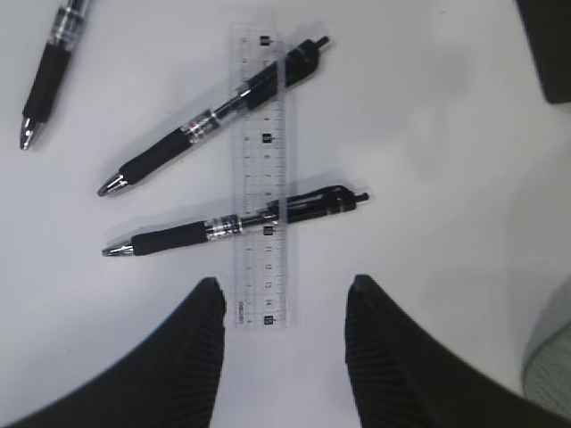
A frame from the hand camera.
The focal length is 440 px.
Q1. How much do the fingers need to go left or right to get in line with the black pen at (334, 200), in meters?
A1. Right by 0.031 metres

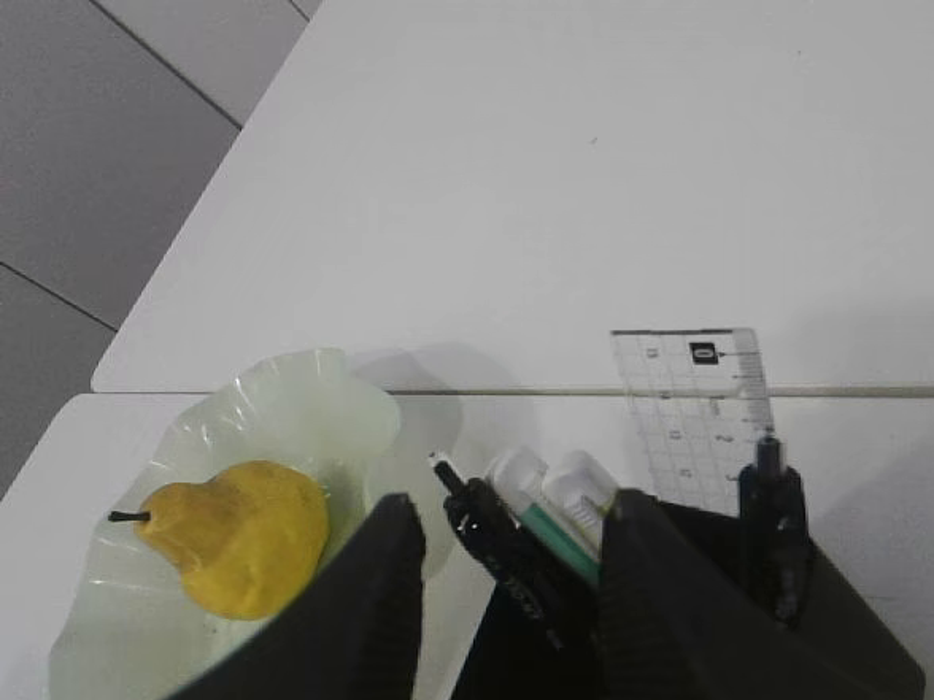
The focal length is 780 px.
Q2. How much do the fingers need to go left or right to get in line with the yellow pear, in meters?
A2. Left by 0.114 metres

